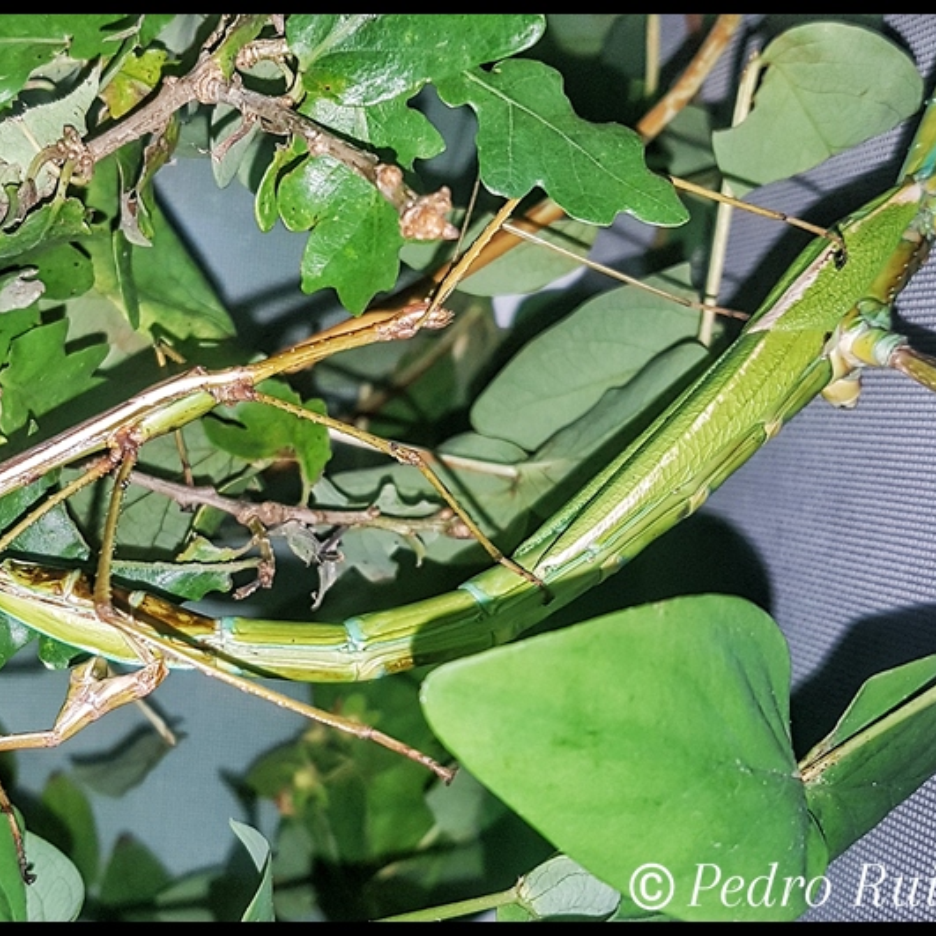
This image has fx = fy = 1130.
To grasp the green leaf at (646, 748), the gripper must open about 2 inches.
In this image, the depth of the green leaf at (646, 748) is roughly 5 inches.
